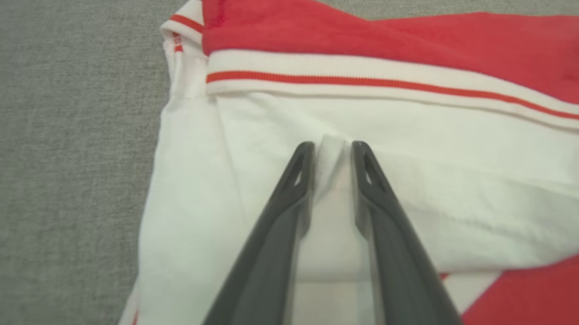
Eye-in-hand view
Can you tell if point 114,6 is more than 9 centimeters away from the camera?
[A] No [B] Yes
B

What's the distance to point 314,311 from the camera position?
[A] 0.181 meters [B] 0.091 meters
B

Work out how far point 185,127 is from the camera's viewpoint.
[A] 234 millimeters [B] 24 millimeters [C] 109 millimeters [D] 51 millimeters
C

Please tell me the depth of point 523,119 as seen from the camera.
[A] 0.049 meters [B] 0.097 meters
B

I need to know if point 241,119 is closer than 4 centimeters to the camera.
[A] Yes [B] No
B

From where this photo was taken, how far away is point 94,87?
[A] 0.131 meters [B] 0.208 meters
A

